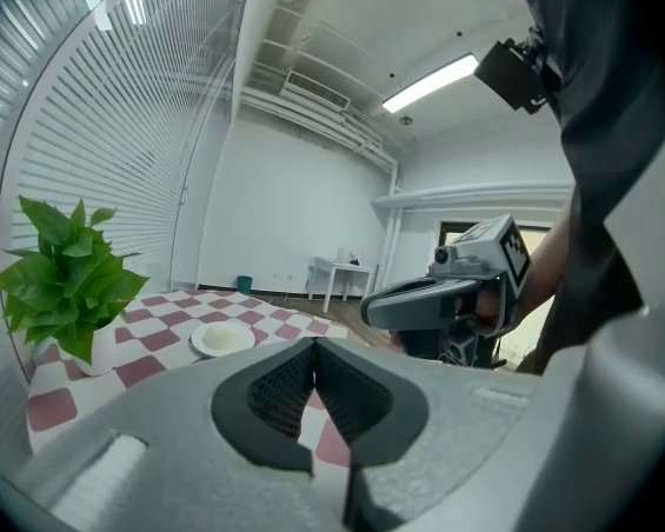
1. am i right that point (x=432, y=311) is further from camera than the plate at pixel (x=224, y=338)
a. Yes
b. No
b.
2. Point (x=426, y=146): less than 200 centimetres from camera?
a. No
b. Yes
a.
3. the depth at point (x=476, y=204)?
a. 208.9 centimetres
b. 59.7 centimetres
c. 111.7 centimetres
a.
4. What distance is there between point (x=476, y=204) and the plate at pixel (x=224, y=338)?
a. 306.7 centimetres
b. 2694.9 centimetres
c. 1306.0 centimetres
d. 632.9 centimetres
a.
